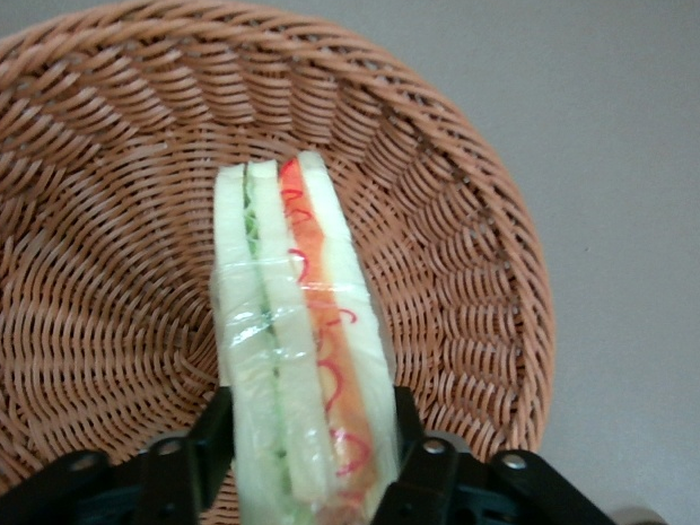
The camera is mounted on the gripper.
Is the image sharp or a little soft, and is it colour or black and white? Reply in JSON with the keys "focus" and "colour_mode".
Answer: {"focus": "a little soft", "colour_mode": "colour"}
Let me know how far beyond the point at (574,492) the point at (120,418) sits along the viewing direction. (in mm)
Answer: 121 millimetres
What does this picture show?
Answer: A black two-fingered gripper is positioned around a wrapped sandwich with green and orange-red layers, over a round brown woven basket on a grey surface.
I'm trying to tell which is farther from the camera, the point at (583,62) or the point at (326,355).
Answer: the point at (583,62)
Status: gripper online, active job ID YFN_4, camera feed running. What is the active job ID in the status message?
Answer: The active job ID is YFN_4.
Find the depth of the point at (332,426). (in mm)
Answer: 135 millimetres
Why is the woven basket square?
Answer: The woven basket is round, not square.
